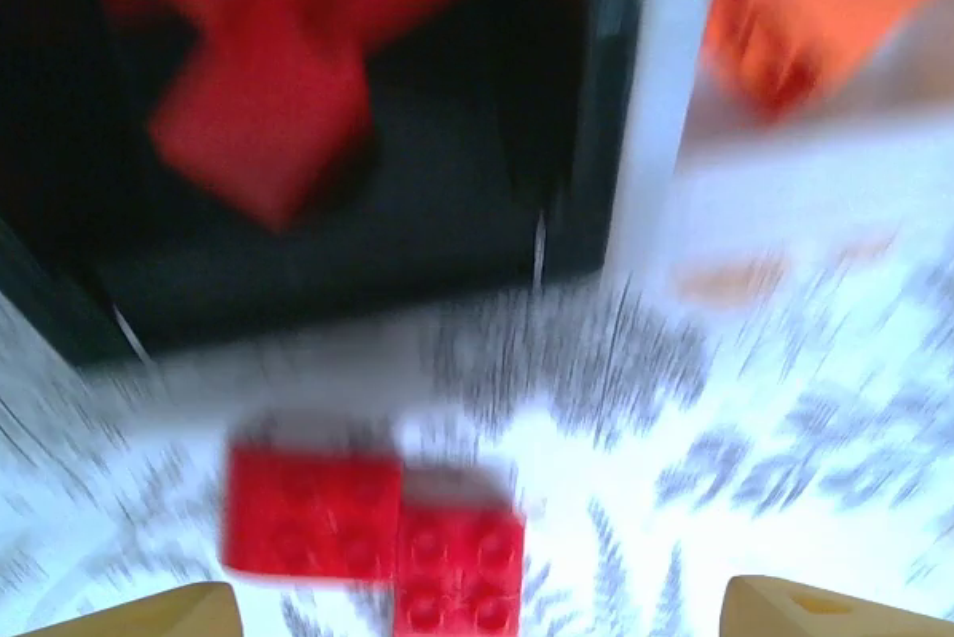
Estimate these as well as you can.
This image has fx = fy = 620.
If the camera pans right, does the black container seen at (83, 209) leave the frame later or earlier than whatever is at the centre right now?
earlier
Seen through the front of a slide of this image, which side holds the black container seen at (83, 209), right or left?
left
